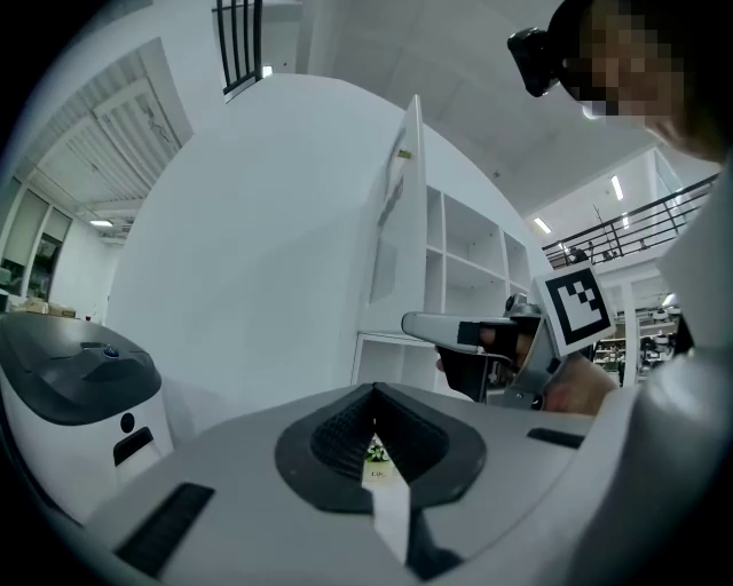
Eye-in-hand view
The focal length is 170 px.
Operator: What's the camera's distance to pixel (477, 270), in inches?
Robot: 26.3 inches
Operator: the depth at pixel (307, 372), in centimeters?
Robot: 60.9 centimeters
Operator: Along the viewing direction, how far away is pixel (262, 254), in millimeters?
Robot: 637 millimeters
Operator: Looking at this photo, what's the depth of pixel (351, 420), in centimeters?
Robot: 7.6 centimeters
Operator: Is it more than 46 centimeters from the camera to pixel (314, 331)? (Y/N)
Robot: Y
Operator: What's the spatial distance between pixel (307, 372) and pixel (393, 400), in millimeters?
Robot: 632 millimeters
